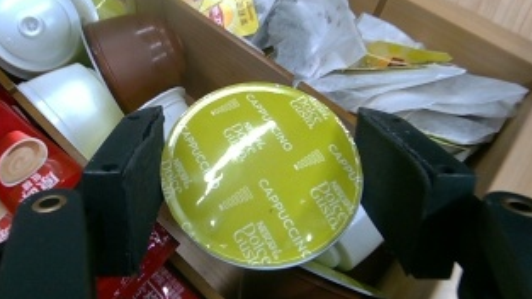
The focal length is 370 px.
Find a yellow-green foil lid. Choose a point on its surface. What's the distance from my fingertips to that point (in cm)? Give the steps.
Where the fingertips would meet: at (254, 138), depth ≈ 11.4 cm
Yellow-green foil lid: at (260, 174), depth ≈ 8.4 cm
Forward = object depth - fingertip depth = 8.4 - 11.4 = -3.0 cm
Right of the fingertips ≈ -0.1 cm
Down from the fingertips ≈ 0.6 cm
Straight-line distance = sqrt(forward^2 + right^2 + down^2) = sqrt((-3.0)^2 + (-0.1)^2 + 0.6^2) = 3.1 cm
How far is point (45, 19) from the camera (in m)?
0.148
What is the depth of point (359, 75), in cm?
13.7
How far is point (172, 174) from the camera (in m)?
0.085
